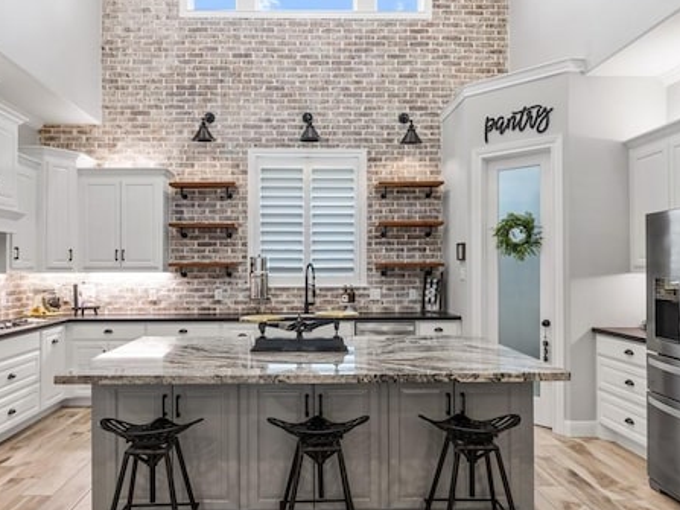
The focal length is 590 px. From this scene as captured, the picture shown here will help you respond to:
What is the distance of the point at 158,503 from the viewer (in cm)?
303

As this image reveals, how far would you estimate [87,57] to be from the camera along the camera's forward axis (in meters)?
5.98

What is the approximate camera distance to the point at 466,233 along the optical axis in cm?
572

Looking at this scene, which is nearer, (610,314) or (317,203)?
(610,314)

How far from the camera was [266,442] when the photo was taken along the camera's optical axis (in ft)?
10.1

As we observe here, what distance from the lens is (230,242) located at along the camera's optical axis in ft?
21.0

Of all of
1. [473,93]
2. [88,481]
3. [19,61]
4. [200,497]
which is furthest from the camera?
[473,93]

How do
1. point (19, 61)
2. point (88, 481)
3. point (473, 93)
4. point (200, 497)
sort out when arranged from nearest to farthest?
point (200, 497) < point (88, 481) < point (19, 61) < point (473, 93)

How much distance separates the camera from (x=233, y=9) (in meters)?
6.48

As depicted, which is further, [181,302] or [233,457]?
[181,302]

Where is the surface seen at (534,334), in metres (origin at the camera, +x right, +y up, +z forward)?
(1.74, -0.71, 5.36)

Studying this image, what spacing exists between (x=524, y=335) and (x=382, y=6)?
391 centimetres

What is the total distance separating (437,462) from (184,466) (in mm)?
1324

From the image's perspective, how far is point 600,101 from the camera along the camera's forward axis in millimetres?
5059

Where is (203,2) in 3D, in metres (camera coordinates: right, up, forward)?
(-1.53, 2.81, 6.52)

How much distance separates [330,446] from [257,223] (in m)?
4.03

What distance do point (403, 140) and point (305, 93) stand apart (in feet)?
3.98

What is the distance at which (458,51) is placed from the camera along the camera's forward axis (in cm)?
663

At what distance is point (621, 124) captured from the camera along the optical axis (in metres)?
5.08

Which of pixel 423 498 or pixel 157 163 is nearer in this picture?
pixel 423 498

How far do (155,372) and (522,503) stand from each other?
203 centimetres

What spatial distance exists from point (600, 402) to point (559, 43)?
3243mm

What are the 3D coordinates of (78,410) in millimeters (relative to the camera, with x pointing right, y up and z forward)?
(-2641, -1566, 5748)
